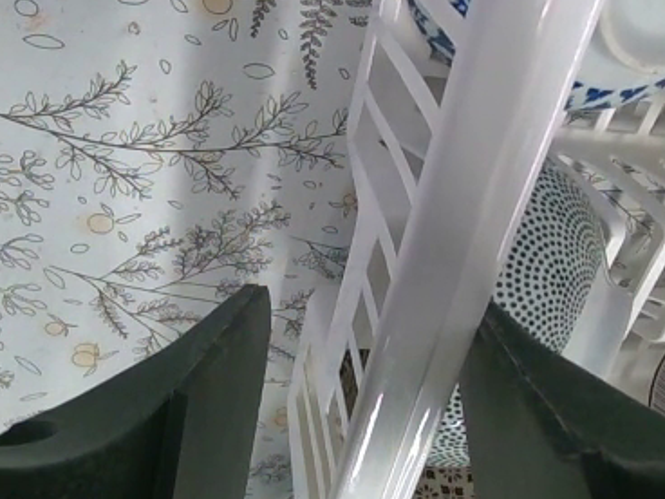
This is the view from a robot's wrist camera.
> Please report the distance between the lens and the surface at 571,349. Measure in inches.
8 inches from the camera.
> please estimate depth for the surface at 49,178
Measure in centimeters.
Estimated at 25 centimeters.
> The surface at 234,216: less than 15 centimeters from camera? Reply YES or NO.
NO
